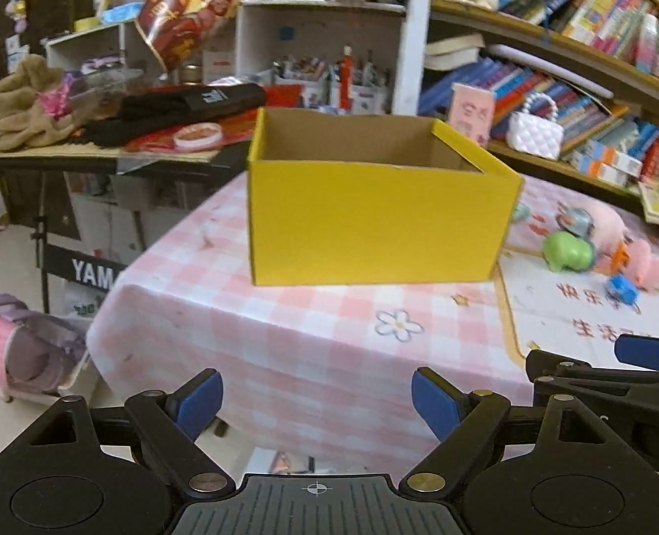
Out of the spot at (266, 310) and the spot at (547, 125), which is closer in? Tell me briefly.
That would be the spot at (266, 310).
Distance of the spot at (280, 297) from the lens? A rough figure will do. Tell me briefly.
The spot at (280, 297) sits about 33cm away.
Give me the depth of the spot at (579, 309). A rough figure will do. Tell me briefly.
It's 35cm away.
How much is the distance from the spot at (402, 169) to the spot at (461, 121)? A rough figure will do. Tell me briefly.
About 42cm.
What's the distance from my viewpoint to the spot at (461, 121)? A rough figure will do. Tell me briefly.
61cm from the camera.
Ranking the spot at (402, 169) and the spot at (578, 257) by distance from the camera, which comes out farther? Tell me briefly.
It's the spot at (578, 257).
